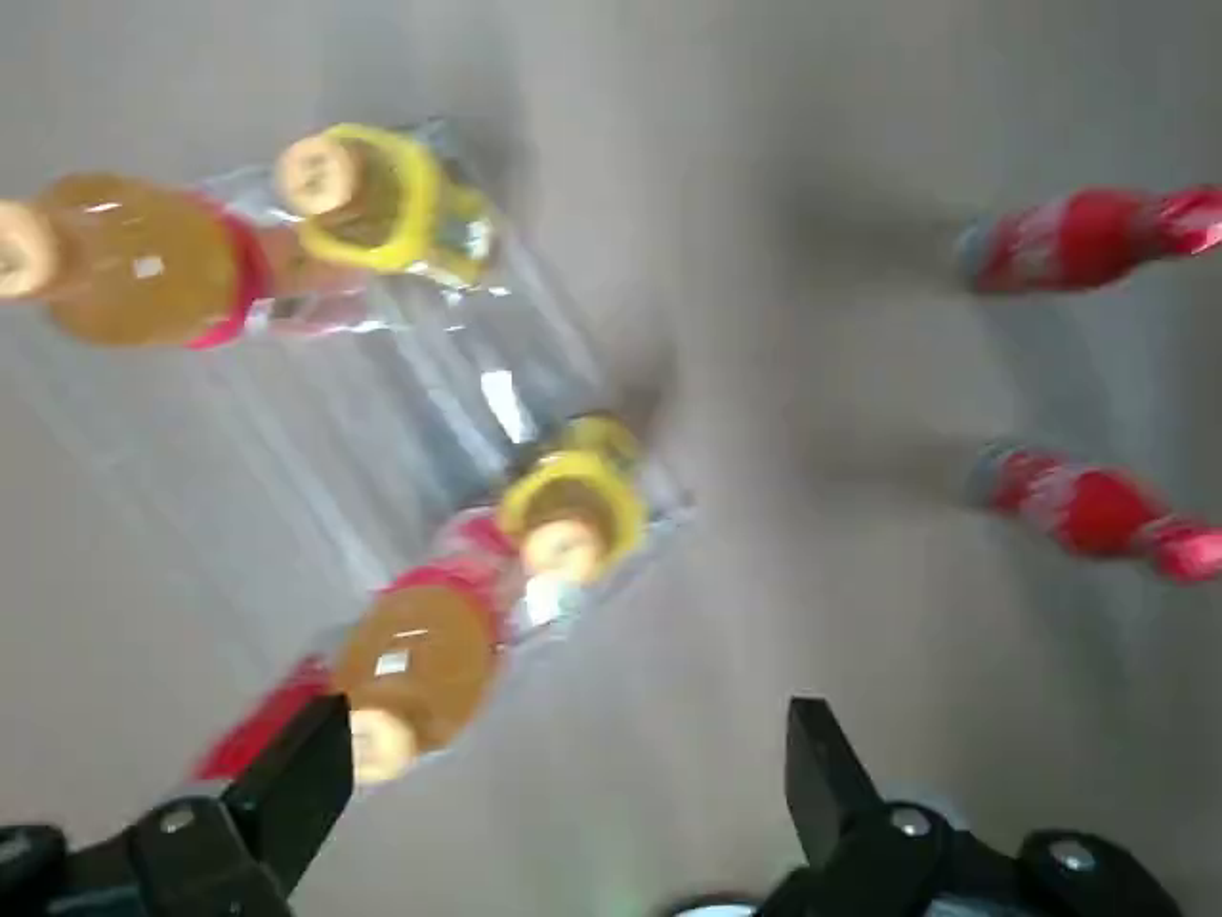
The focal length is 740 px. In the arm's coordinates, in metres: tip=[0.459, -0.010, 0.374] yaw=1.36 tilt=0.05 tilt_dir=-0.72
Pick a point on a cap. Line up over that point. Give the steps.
Cap: pixel (20, 268)
Going straight down, the gripper lands at: (613, 506)
Gap right in the image ≈ -0.176 m
Gap up in the image ≈ 0.100 m
Image right, in the arm's axes = (cos(yaw), sin(yaw)) = (cos(1.36), sin(1.36)) = (0.209, 0.978)
Image up, in the arm's axes = (-sin(yaw), cos(yaw)) = (-0.978, 0.209)
Move = gap right · image right + gap up · image up = -0.176 · (0.209, 0.978) + 0.100 · (-0.978, 0.209) = (-0.135, -0.151) m
New position = tip + move = (0.459, -0.010) + (-0.135, -0.151) = (0.324, -0.161) m
Distance to move = √((-0.135)² + (-0.151)²) = 0.203 m
Already lined up (within 0.02 m)? 0.203 ≥ 0.02, so no
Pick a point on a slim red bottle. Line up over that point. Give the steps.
Slim red bottle: pixel (1089, 507)
Going straight down, the gripper lands at: (613, 506)
Gap right in the image ≈ 0.256 m
Gap up in the image ≈ -0.013 m
Image right, in the arm's axes = (cos(yaw), sin(yaw)) = (cos(1.36), sin(1.36)) = (0.209, 0.978)
Image up, in the arm's axes = (-sin(yaw), cos(yaw)) = (-0.978, 0.209)
Move = gap right · image right + gap up · image up = 0.256 · (0.209, 0.978) + (-0.013) · (-0.978, 0.209) = (0.066, 0.248) m
New position = tip + move = (0.459, -0.010) + (0.066, 0.248) = (0.525, 0.238) m
Distance to move = √(0.066² + 0.248²) = 0.257 m
Already lined up (within 0.02 m)? 0.257 ≥ 0.02, so no
